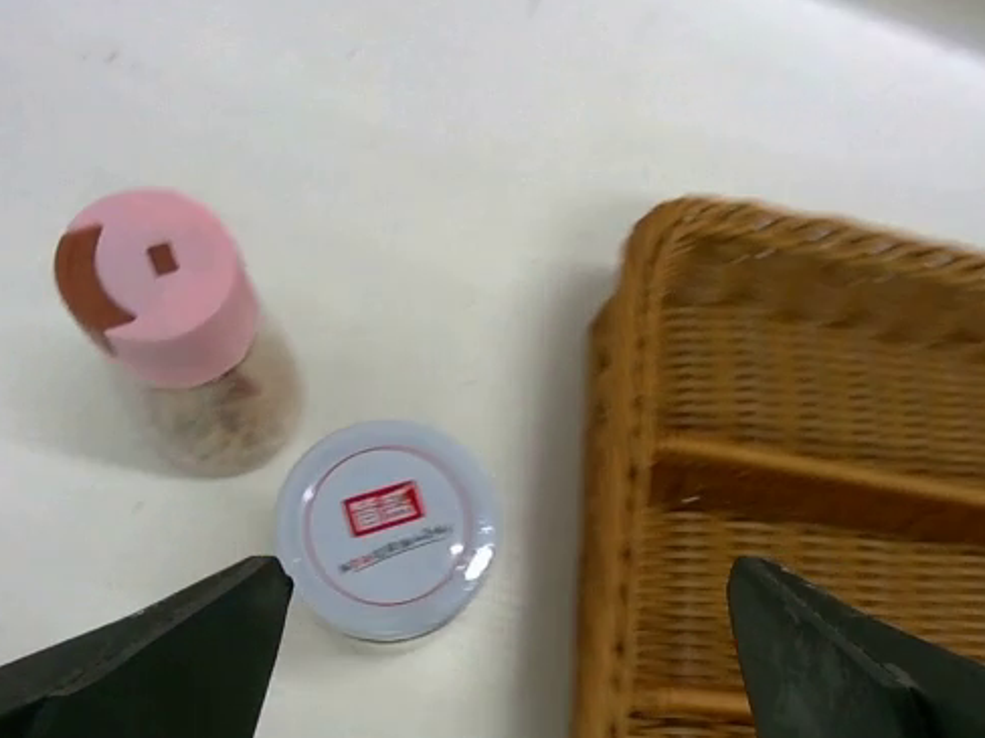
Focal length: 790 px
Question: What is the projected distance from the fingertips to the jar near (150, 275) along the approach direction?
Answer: Something like 9.3 centimeters.

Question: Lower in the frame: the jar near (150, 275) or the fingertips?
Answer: In the frame, the fingertips appear lower than the jar near (150, 275).

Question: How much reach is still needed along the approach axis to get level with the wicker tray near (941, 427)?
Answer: About 16.9 centimeters, forward only.

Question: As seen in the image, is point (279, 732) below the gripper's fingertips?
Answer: Yes.

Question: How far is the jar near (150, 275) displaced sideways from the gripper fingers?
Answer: I'd say 9.6 centimeters to the left.

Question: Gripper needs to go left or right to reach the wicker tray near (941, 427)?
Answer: right

